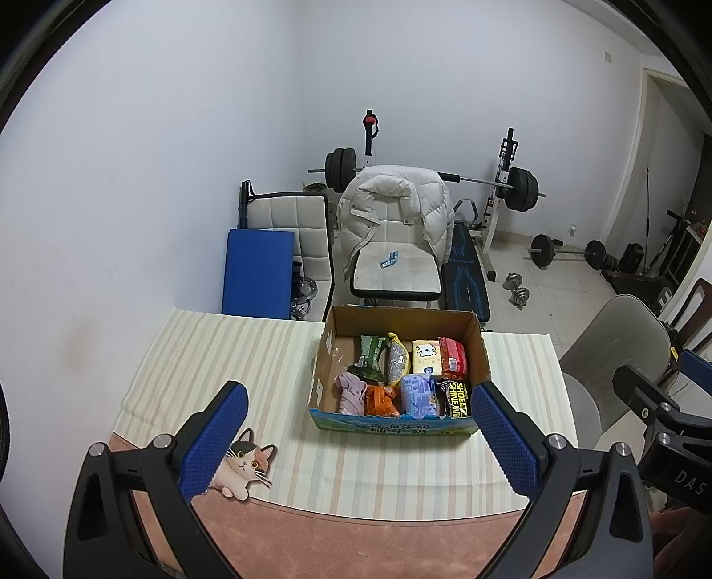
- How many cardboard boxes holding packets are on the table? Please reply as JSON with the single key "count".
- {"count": 1}
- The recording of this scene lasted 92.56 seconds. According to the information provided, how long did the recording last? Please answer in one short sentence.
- The recording lasted 92.56 seconds.
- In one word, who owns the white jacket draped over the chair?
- Unknown
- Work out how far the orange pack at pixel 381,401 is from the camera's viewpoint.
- 0.533 m
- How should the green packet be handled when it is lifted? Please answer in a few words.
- Grip gently, without crushing it.
